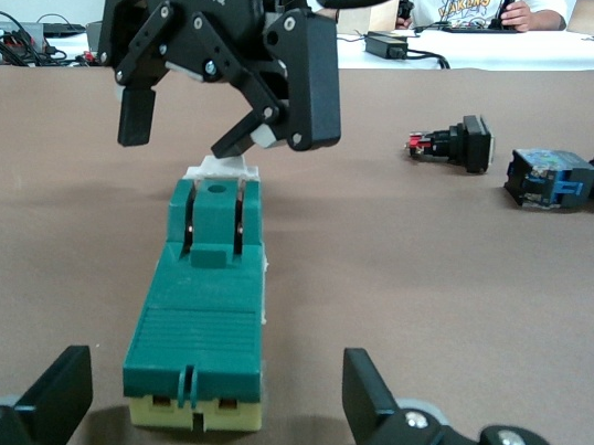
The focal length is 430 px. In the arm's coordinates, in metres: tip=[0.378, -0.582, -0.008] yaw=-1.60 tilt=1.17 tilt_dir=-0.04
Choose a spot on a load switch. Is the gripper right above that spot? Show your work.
Load switch: at (201, 315)
Where the gripper would land: (217, 371)
Offset right in the picture ≈ -0.005 m
Offset up in the picture ≈ -0.001 m
Picture right, in the arm's axes = (cos(yaw), sin(yaw)) = (cos(-1.60), sin(-1.60)) = (-0.029, -1.000)
Picture up, in the arm's axes = (-sin(yaw), cos(yaw)) = (1.000, -0.029)
Move = offset right · picture right + offset up · picture up = -0.005 · (-0.029, -1.000) + (-0.001) · (1.000, -0.029) = (-0.001, 0.005) m
Target = tip + move = (0.378, -0.582) + (-0.001, 0.005) = (0.377, -0.577) m
Distance to move = √((-0.001)² + 0.005²) = 0.005 m
Lined up (within 0.02 m)? 0.005 < 0.02, so yes
